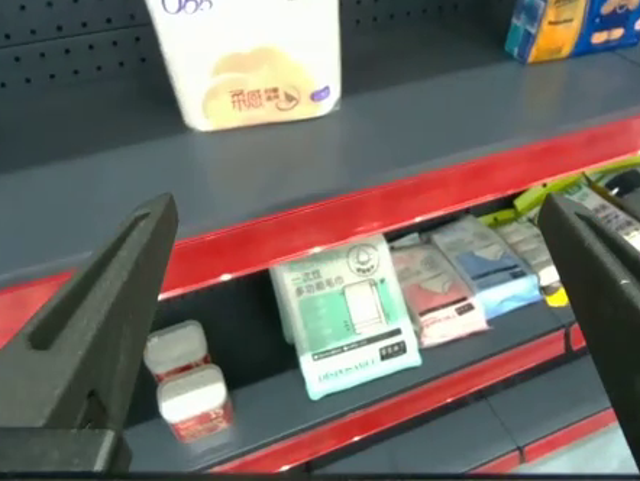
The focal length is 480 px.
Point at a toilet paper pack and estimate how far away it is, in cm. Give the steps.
Location: (245, 39)
Opposite edges: (160, 45), (340, 45)
Size in the image = 340 - 160 = 180 px
Physical size ~ 15.4 cm
Depth = focal length * physical size / size in the image = 480 * 15.4 / 180 = 41.1 cm
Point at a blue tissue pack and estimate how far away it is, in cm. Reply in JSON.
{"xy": [582, 3], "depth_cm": 49.4}
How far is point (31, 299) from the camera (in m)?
0.332
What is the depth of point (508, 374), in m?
0.756
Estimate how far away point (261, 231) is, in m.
0.363
